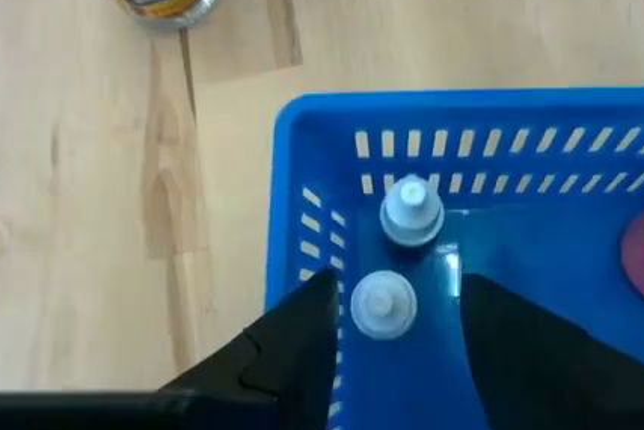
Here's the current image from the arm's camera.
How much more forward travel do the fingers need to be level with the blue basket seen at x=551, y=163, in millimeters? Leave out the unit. 38
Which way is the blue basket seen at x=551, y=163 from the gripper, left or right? right
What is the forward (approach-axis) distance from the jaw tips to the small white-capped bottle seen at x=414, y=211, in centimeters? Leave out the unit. 1.7
